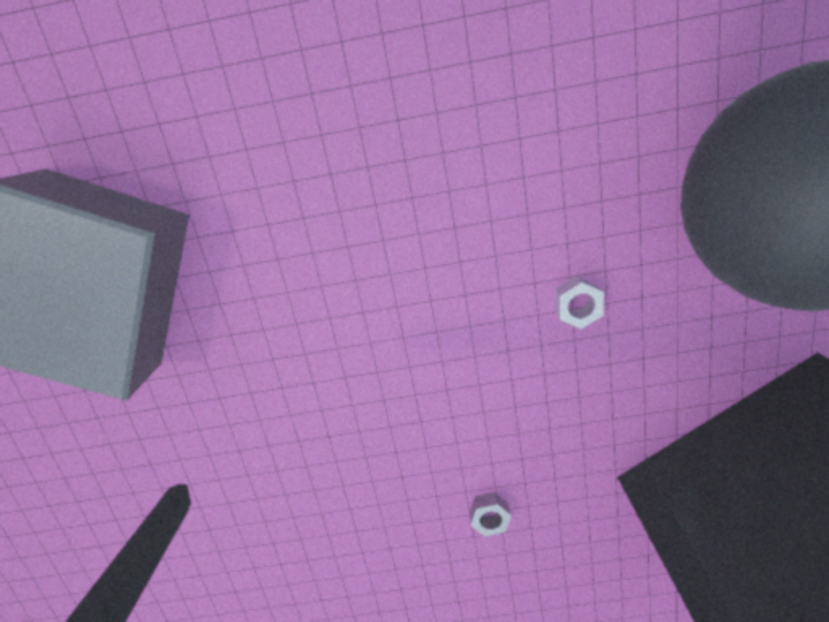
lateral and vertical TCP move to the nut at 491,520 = 0.024 metres right; 0.073 metres down
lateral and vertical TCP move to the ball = 0.068 metres right; 0.054 metres up
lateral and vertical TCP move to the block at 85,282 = 0.088 metres left; 0.027 metres up
